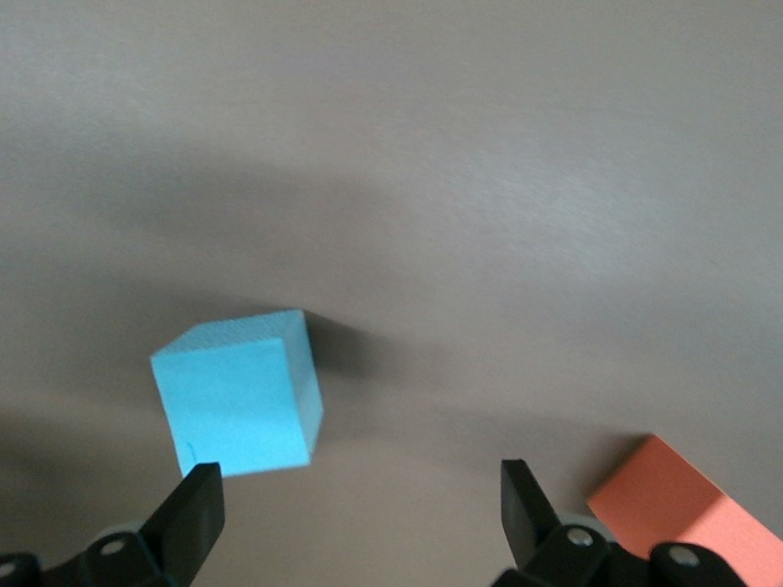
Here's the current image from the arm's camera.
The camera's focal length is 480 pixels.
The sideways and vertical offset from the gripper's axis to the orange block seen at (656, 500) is 0.15 m to the right and 0.06 m down.
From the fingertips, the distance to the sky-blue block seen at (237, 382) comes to 0.07 m.
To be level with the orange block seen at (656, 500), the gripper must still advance 0.08 m.
